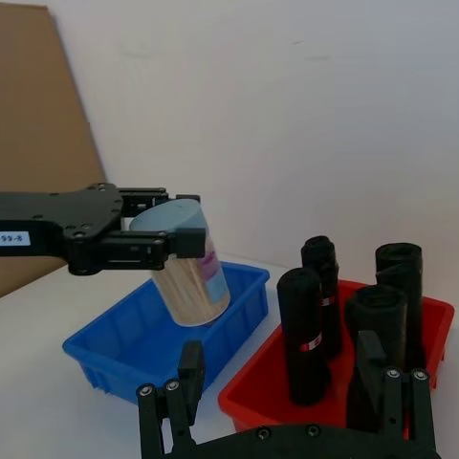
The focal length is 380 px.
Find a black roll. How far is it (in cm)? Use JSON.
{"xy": [299, 296], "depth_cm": 34.9}
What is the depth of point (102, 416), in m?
0.445
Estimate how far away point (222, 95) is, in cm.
60.0
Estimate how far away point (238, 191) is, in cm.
67.3
